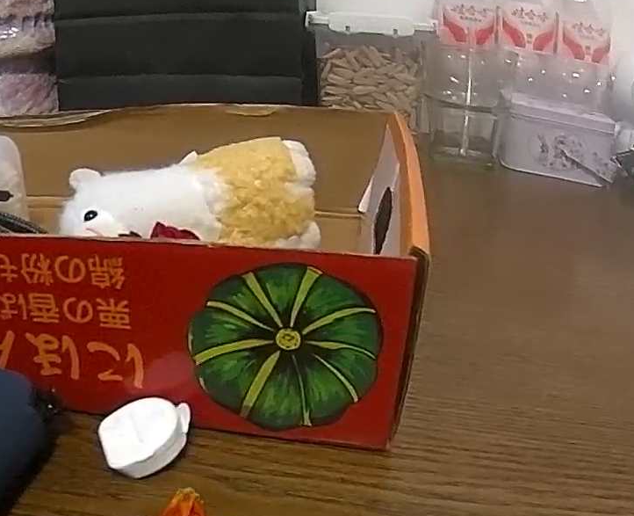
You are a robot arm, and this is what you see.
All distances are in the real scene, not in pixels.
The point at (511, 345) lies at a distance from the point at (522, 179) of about 11.9 inches.
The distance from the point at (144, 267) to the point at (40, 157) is 11.0 inches.
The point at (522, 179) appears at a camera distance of 21.9 inches.
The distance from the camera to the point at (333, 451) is 8.4 inches.
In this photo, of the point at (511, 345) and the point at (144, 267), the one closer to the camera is the point at (144, 267).
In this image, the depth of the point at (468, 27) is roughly 24.0 inches.
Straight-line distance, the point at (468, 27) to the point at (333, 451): 20.3 inches.
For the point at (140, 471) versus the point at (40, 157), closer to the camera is the point at (140, 471).
